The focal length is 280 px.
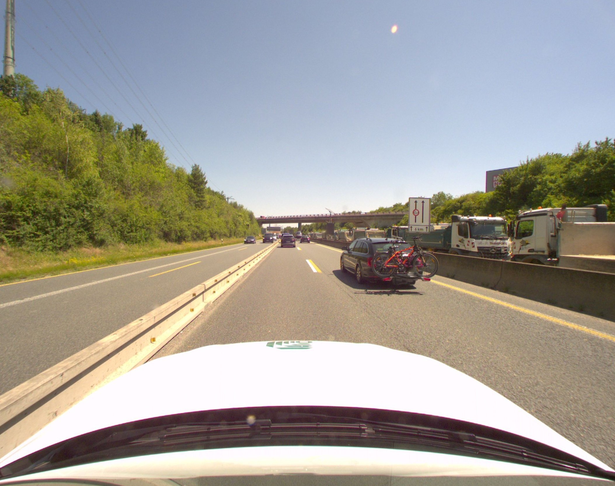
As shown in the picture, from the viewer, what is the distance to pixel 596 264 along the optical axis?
10.0 m

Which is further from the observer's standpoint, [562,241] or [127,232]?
[127,232]

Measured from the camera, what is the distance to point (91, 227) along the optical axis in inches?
682

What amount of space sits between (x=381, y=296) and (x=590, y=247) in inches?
375

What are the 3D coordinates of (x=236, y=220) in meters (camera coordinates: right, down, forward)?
(-17.92, -5.63, 68.87)

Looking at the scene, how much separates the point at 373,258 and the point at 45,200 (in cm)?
1709

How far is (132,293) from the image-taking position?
7.23m

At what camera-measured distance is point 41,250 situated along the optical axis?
45.2 feet

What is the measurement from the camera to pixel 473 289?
8273 millimetres

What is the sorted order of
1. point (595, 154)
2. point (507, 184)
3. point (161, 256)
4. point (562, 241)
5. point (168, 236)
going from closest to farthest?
point (562, 241) < point (161, 256) < point (168, 236) < point (595, 154) < point (507, 184)

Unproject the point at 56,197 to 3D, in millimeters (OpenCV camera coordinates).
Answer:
(-14185, -2508, 14752)

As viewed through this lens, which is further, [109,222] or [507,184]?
[507,184]

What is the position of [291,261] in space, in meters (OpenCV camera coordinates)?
(-1.02, 1.05, 16.05)

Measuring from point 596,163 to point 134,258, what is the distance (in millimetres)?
45508

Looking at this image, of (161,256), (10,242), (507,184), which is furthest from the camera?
(507,184)

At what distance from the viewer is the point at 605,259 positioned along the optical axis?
32.1 ft

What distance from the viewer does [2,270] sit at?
9133 mm

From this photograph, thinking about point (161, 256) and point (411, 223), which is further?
point (161, 256)

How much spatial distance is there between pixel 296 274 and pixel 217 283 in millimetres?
4283

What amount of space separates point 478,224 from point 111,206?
2451 cm

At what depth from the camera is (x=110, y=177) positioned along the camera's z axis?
22552 millimetres

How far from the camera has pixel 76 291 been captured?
24.2 ft

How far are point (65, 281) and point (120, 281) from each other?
188cm
